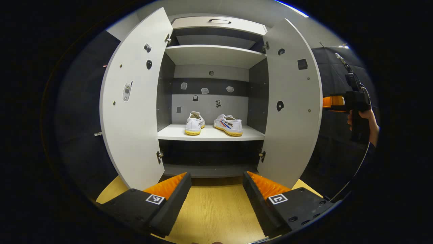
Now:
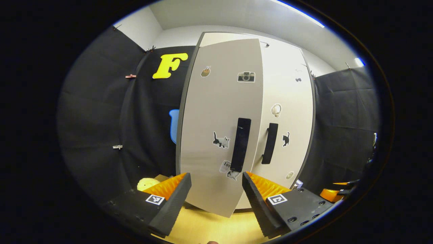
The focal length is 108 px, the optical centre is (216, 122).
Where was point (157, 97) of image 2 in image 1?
hidden
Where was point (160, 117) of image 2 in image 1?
hidden
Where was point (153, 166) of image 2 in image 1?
hidden
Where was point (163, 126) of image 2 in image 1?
hidden
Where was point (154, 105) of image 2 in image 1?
hidden
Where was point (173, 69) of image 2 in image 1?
hidden
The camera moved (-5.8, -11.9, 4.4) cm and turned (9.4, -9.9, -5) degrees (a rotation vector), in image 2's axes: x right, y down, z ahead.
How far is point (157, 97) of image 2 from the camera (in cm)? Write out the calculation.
Same point in image 1: hidden, so can't triangulate
Estimated depth: about 73.4 cm
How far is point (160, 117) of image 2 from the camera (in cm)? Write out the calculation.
Same point in image 1: hidden, so can't triangulate
Estimated depth: about 73.1 cm
